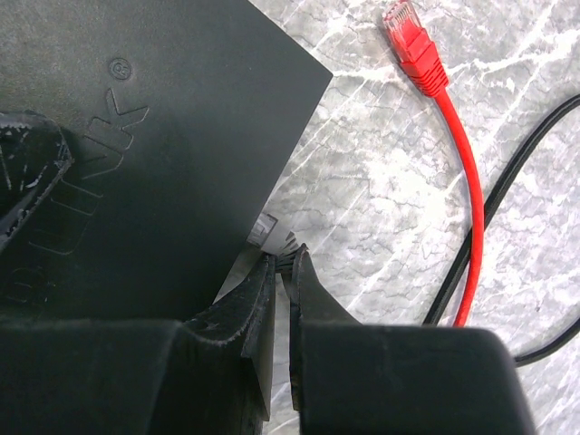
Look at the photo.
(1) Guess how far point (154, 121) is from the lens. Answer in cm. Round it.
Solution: 10 centimetres
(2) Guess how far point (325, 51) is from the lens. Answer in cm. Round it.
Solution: 14 centimetres
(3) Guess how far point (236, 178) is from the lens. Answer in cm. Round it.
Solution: 11 centimetres
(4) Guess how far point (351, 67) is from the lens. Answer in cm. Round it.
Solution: 15 centimetres
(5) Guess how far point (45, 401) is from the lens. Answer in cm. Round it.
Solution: 3 centimetres
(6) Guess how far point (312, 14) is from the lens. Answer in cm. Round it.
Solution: 13 centimetres
